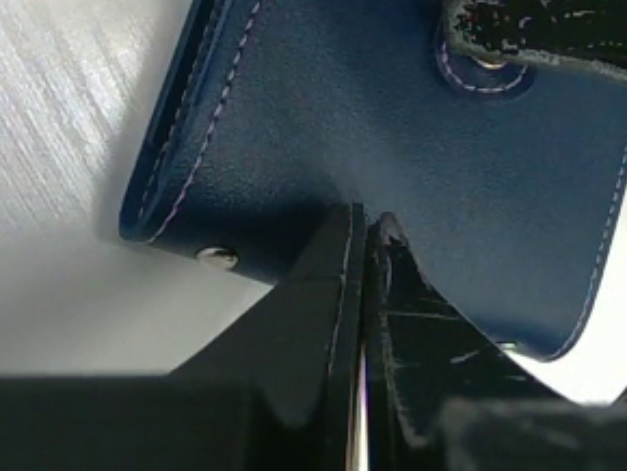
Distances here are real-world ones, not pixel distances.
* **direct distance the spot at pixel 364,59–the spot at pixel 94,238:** 2.2 inches
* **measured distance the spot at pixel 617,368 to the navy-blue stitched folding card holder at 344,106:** 4.8 inches
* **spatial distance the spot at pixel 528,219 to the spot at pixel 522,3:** 2.1 inches
